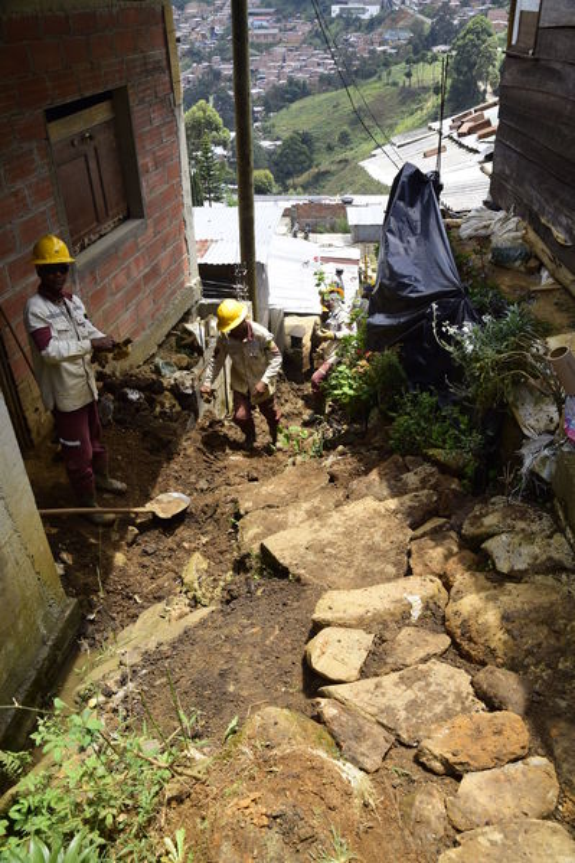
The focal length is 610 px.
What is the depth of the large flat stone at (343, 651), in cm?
295.9
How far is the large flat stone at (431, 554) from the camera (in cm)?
368.2
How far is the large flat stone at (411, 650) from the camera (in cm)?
298.4
